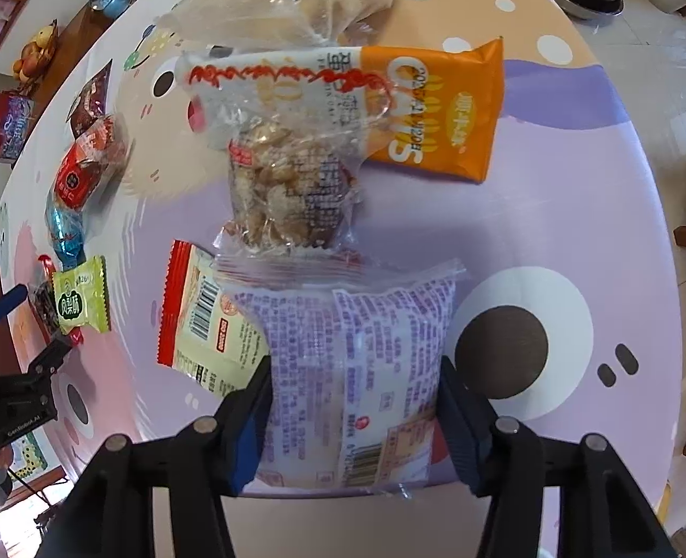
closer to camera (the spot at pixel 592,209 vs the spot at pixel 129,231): The spot at pixel 592,209.
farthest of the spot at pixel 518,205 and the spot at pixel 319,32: The spot at pixel 518,205.
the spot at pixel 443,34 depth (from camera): 0.106 m.
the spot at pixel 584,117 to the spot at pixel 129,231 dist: 0.242 m.
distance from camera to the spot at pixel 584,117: 0.094 m.
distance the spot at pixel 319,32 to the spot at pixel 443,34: 0.069 m.
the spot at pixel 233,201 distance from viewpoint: 0.109 m.
